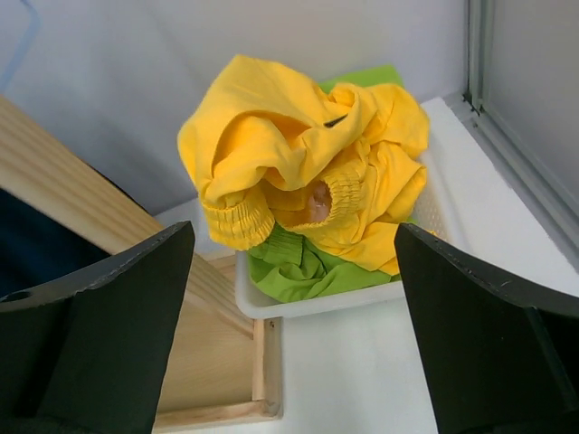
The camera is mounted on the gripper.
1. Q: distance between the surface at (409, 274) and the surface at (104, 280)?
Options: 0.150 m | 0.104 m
0.104 m
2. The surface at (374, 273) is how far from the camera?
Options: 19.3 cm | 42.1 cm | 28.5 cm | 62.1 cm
42.1 cm
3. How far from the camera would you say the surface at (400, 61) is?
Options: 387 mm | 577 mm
577 mm
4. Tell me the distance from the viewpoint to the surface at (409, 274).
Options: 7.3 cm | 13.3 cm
13.3 cm
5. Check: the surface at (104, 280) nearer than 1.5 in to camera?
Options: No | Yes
No
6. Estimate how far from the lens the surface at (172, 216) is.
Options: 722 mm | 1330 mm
722 mm
